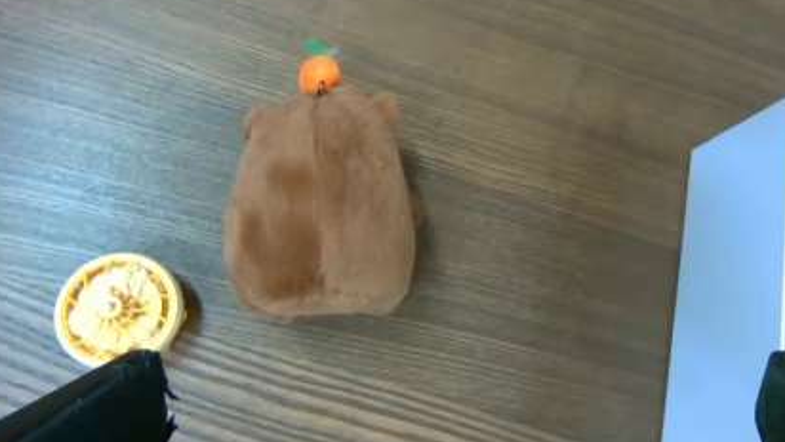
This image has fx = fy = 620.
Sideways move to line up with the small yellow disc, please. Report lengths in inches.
6.1 to the left
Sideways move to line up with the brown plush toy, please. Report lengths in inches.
2.3 to the left
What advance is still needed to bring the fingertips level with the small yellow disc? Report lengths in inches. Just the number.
5.8
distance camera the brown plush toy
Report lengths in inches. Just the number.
10.0
